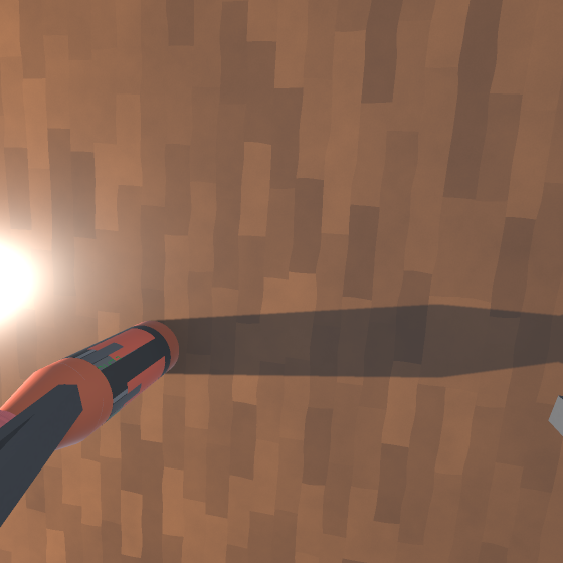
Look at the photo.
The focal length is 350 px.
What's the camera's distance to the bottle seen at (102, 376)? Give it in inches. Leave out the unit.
7.9

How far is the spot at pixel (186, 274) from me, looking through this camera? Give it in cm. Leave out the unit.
27.8

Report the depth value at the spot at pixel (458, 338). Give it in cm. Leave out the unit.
25.1

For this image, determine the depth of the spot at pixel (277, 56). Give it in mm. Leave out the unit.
243

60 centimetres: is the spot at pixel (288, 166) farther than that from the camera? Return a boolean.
False

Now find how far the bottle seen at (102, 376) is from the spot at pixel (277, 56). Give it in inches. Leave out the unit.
9.5

